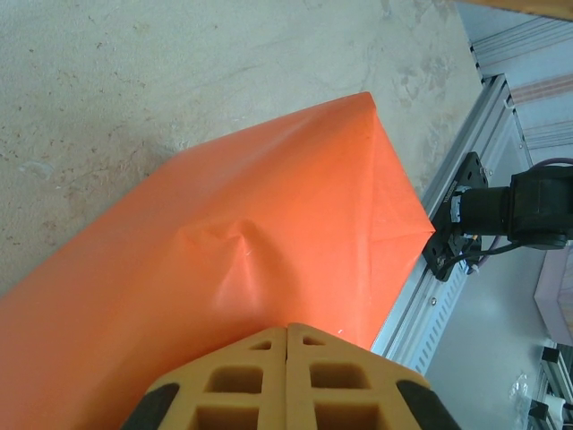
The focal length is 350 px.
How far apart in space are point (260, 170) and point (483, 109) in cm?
58.8

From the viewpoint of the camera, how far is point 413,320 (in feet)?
1.351

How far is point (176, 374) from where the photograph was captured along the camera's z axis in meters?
0.067

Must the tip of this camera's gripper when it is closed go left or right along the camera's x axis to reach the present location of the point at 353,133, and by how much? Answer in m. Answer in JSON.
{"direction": "right", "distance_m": 0.021}

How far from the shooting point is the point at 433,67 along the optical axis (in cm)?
45.8

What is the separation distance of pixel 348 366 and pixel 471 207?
1.404ft

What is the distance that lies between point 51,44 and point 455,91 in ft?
1.608

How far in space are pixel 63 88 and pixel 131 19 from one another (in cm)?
6.4

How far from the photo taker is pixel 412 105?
42.2 cm

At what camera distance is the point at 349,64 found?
1.149 feet

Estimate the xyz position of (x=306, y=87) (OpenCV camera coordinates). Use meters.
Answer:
(0.021, -0.112, 0.312)

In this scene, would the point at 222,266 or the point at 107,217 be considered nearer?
the point at 222,266

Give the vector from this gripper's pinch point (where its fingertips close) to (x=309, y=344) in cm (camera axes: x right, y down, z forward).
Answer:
(0.5, -0.3, -1.2)

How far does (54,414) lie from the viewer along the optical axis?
6.4 cm

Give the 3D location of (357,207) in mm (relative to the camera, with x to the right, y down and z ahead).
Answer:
(23, -2, 108)

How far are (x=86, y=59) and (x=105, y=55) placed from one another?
11mm

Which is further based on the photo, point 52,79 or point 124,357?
point 52,79

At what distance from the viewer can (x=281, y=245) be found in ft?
0.296

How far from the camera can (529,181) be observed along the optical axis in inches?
14.99

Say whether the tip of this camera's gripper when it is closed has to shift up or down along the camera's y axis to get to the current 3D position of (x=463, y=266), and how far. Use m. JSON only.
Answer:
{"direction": "down", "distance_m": 0.042}

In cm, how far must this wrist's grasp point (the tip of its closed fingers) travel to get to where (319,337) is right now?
1.5

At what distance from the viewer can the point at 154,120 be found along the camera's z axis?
8.88 inches

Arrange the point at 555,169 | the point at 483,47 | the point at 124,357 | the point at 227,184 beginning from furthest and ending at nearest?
the point at 483,47, the point at 555,169, the point at 227,184, the point at 124,357

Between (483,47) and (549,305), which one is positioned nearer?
(483,47)

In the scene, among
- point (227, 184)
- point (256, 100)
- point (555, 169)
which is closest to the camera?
point (227, 184)

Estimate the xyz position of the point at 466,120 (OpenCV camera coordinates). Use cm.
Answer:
(27.5, -13.8, 51.9)
